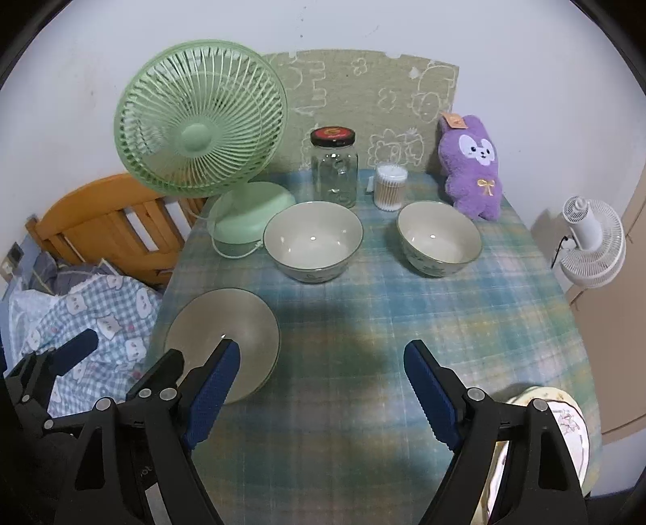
20 cm — is the spot at (x=321, y=130) closer than that to the camera? (Y/N) N
Estimate how far from the lens the spot at (x=419, y=172) is. [cm] Answer in a sentence. I'd say 49.9 cm.
Answer this for the image: the spot at (x=199, y=349) closer to the camera than the spot at (x=305, y=76)? (Y/N) Y
What distance is the spot at (x=329, y=487) from the camera at in cm? Answer in a sentence. It's 18.4 cm away.
